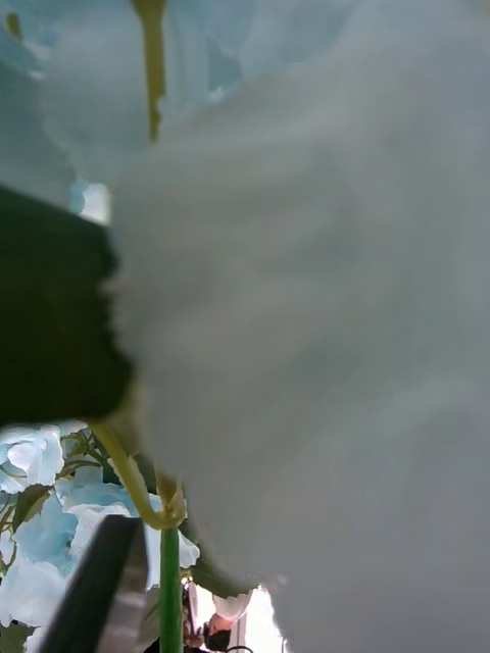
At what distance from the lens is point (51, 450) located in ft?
0.66

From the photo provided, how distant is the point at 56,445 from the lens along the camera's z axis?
19.9 centimetres

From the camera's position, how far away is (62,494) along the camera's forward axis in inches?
9.38
